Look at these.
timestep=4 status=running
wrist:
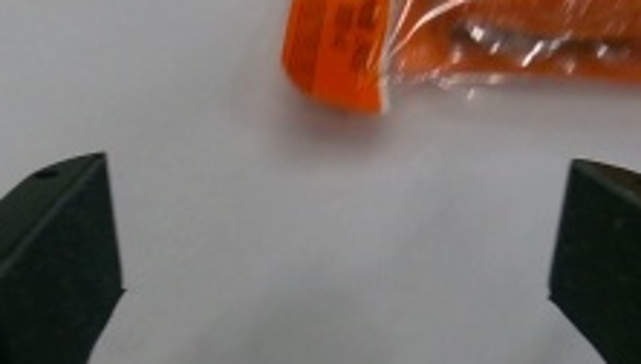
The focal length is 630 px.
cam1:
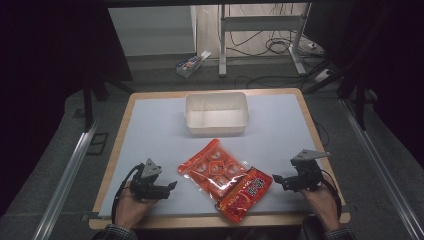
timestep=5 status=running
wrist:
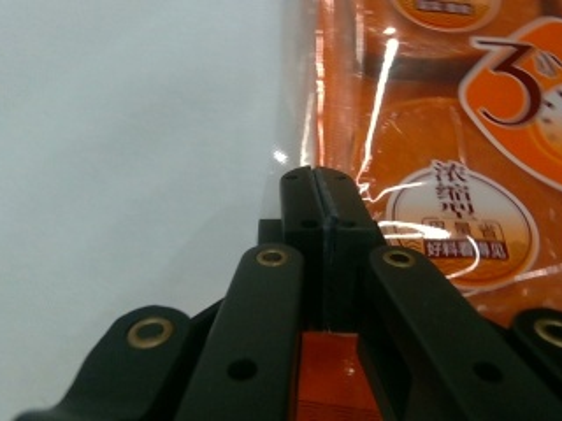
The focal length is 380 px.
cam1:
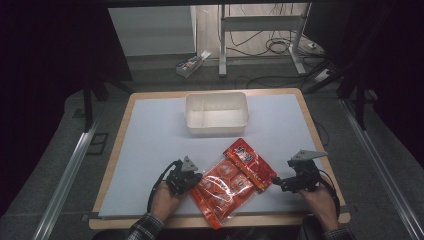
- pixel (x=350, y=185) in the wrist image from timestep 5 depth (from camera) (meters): 0.10
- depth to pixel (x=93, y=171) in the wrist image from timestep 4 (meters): 0.09
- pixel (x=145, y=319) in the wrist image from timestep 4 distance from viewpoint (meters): 0.14
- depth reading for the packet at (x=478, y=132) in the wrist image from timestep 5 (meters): 0.10
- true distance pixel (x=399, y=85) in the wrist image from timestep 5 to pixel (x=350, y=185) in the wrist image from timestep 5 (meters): 0.03
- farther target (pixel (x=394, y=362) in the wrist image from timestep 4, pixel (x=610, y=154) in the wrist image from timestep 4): pixel (x=610, y=154) in the wrist image from timestep 4
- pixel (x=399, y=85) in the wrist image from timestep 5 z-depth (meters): 0.11
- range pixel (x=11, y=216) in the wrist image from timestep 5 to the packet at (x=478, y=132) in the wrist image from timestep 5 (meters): 0.14
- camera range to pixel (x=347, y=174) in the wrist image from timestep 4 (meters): 0.15
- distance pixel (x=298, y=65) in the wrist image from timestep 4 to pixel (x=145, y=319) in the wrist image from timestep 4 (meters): 0.07
